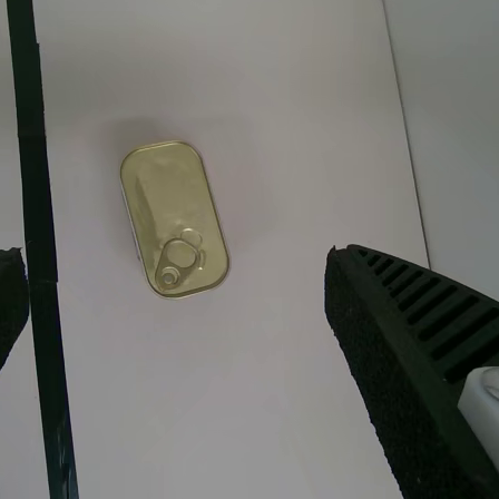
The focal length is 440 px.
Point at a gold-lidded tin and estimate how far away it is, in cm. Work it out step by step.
Pixel: (164, 178)
Edges: (153, 143), (194, 293)
Apparent size = sqrt((194 - 153)**2 + (293 - 143)**2) = 156 px
Physical size ~ 10.0 cm
Depth = focal length * physical size / apparent size = 440 * 10.0 / 156 = 28.2 cm
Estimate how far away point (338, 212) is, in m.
0.360
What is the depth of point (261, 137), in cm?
35.3
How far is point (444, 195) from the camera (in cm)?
35.4
